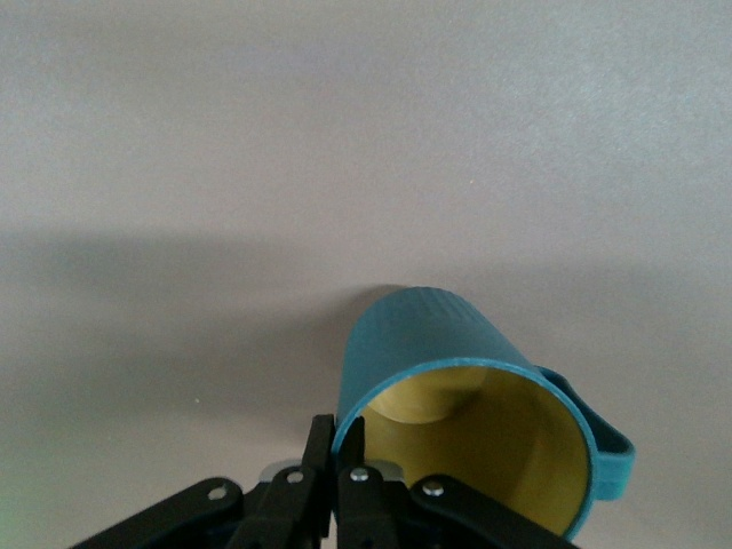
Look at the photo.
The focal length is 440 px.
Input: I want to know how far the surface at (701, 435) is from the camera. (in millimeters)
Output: I'd say 256 mm.
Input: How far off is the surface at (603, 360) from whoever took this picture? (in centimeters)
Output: Looks like 24.7 cm.
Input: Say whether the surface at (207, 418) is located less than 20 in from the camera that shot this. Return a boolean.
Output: true
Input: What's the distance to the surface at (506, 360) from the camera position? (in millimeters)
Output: Close to 129 mm.
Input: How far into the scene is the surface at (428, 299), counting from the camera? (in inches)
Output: About 8.1 in from the camera.
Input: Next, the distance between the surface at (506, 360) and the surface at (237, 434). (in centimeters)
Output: I'd say 18.6 cm.
